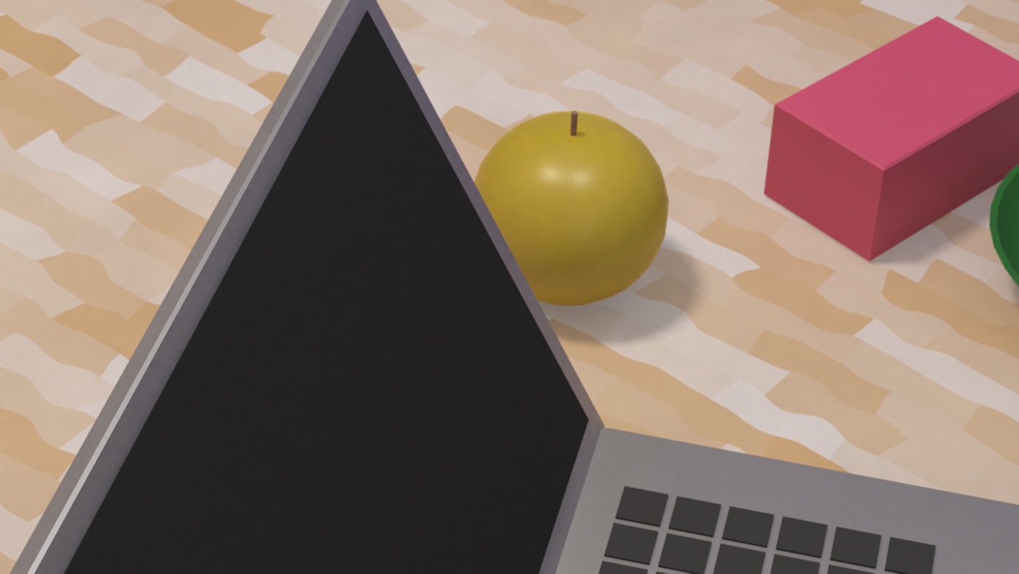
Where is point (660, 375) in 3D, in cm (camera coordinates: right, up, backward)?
(5.8, -3.4, -91.7)

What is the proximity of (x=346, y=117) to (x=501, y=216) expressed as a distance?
0.552 feet

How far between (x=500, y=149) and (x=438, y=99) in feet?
0.45

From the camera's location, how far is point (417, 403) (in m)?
0.75

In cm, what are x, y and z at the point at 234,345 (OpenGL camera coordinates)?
(-7.7, -1.6, -66.7)

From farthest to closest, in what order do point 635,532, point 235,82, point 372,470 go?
point 235,82 → point 635,532 → point 372,470

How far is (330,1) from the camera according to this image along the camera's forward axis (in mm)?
1112

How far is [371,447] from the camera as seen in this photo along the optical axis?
2.374 feet

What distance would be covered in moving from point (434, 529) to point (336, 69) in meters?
0.15

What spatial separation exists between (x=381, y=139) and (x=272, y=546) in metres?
0.16

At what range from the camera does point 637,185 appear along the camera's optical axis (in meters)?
0.91

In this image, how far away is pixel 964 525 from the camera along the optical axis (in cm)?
84.2

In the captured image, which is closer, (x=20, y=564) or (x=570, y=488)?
(x=20, y=564)

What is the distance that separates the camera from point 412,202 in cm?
77.8

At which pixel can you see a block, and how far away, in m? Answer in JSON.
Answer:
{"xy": [897, 138], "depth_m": 0.958}

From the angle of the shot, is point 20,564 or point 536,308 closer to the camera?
point 20,564

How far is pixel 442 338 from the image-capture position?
77.8 cm

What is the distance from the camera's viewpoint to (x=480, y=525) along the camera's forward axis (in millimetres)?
776
